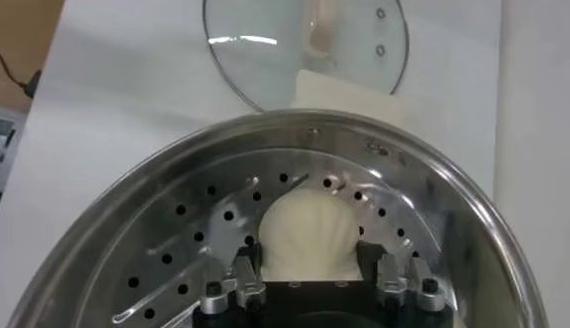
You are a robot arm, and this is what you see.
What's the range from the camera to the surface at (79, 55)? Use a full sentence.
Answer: From where the picture was taken, the surface at (79, 55) is about 37.9 cm away.
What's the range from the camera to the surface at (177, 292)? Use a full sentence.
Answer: From where the picture was taken, the surface at (177, 292) is about 23.1 cm away.
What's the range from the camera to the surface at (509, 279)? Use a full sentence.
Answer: From where the picture was taken, the surface at (509, 279) is about 20.8 cm away.
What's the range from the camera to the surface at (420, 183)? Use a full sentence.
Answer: From where the picture was taken, the surface at (420, 183) is about 24.9 cm away.
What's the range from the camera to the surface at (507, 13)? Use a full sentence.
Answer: From where the picture was taken, the surface at (507, 13) is about 52.7 cm away.
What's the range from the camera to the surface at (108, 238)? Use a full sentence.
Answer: From where the picture was taken, the surface at (108, 238) is about 20.2 cm away.
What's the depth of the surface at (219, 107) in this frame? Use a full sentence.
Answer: The surface at (219, 107) sits 40.1 cm from the camera.
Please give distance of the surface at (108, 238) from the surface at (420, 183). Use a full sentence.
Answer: The estimated distance from the surface at (420, 183) to the surface at (108, 238) is 21.9 cm.
